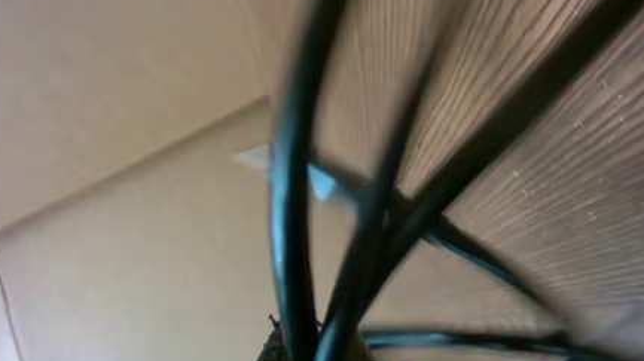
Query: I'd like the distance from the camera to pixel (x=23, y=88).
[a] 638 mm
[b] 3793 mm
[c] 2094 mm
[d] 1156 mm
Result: a
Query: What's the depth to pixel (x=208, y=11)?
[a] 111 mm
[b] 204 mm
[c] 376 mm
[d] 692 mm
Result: d
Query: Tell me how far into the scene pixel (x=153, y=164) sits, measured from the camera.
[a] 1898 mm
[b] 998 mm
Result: b
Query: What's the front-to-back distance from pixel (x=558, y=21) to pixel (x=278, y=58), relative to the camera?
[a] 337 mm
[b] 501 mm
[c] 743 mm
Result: b
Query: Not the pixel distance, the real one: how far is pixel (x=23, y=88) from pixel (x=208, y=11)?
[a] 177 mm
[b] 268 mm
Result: b
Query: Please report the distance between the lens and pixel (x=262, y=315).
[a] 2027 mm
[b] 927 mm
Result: b
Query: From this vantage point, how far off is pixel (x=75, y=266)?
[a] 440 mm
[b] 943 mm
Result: b
